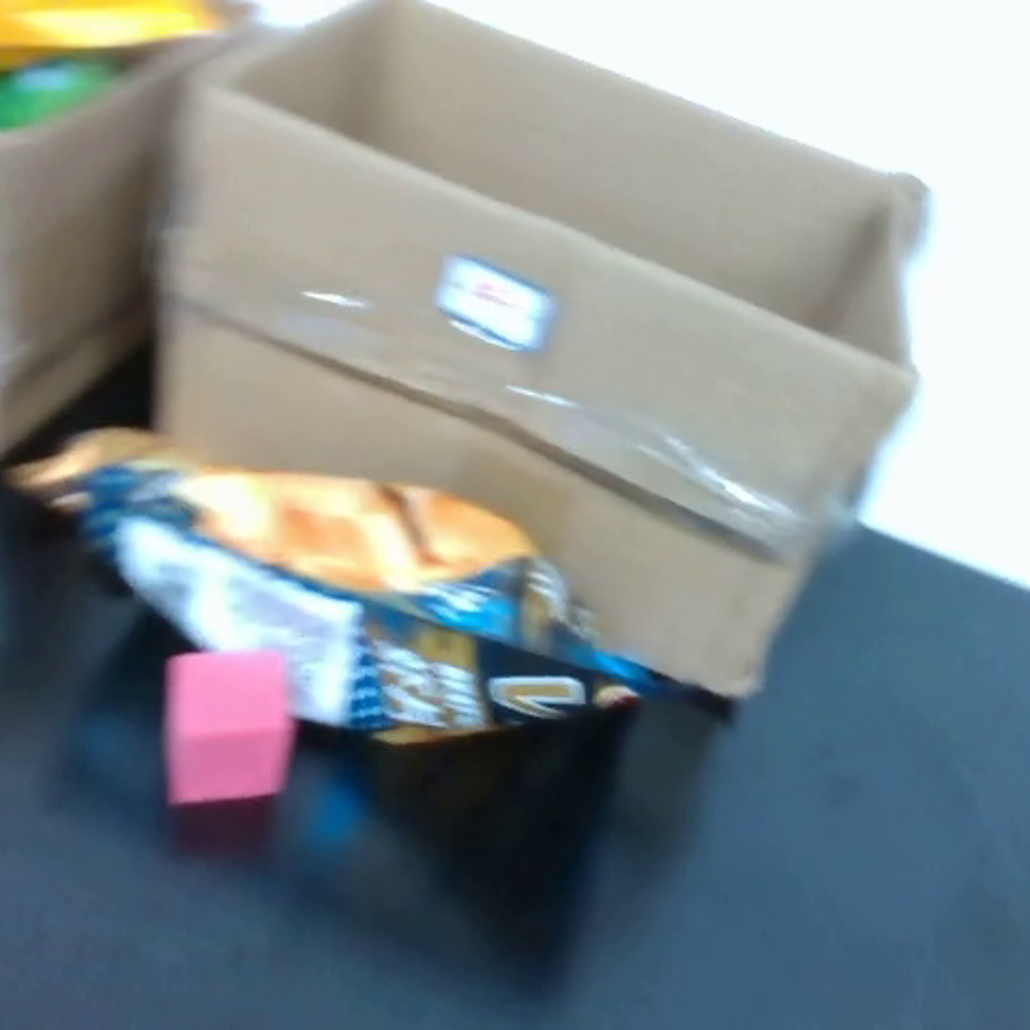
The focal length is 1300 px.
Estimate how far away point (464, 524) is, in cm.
50.8
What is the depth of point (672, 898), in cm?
49.9
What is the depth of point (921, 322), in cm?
69.6
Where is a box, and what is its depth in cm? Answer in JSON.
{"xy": [488, 269], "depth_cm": 49.3}
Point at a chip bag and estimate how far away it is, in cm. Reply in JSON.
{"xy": [417, 612], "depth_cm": 45.4}
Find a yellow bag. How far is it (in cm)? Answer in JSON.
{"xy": [7, 33], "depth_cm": 48.9}
